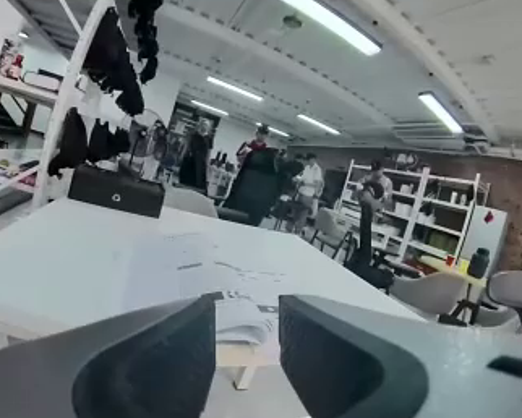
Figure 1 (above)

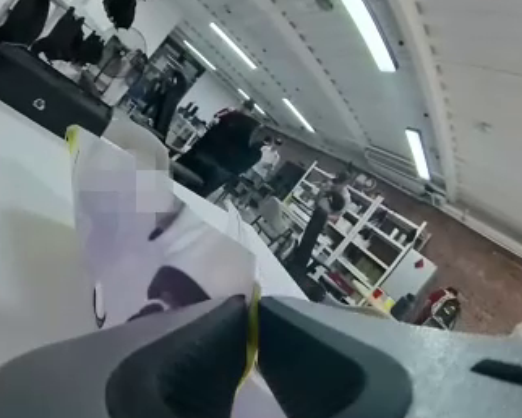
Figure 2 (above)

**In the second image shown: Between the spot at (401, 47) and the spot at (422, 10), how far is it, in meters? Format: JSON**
{"estimate_m": 0.54}

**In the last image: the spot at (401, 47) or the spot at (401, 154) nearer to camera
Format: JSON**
{"estimate": "spot at (401, 47)"}

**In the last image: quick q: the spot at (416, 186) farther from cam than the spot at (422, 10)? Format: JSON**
{"estimate": true}

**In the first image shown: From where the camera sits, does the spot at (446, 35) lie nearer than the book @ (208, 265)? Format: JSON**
{"estimate": false}

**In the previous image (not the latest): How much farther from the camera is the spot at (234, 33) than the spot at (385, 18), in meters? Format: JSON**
{"estimate_m": 1.17}

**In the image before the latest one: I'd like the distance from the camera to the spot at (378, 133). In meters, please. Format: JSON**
{"estimate_m": 4.48}

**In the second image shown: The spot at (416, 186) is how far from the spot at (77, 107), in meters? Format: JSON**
{"estimate_m": 4.87}

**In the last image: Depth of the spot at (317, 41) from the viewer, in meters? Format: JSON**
{"estimate_m": 2.82}

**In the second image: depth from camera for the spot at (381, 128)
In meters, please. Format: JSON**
{"estimate_m": 3.76}

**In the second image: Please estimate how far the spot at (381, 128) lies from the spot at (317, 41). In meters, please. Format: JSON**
{"estimate_m": 1.84}

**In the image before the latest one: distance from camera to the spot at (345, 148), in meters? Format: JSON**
{"estimate_m": 4.82}

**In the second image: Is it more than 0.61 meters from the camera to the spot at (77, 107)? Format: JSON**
{"estimate": false}

